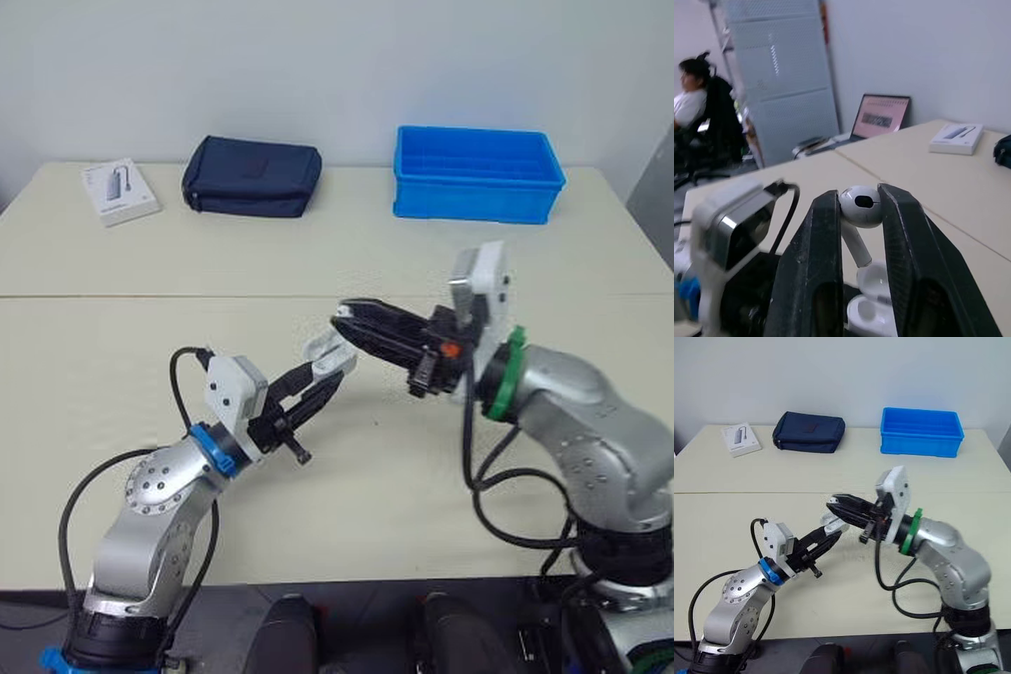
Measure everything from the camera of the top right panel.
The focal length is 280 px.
What distance is pixel column 729, row 327 from the camera at in m? 0.177 metres
Which of the small white stemmed earbud at column 861, row 208 or pixel column 821, row 263 is the shorter distance from the camera? Pixel column 821, row 263
Distance of pixel column 748, row 218 from camera < 0.08 metres? True or false? False
Please give distance of pixel column 980, row 154 from the small white stemmed earbud at column 861, row 208. Measure in m. 0.626 metres
In terms of depth, which comes first from the camera: pixel column 675, row 285 or pixel column 743, row 282? Pixel column 743, row 282
Find how much deeper pixel column 980, row 154 is than pixel column 809, row 246 in this image. Measure in m. 0.571 metres
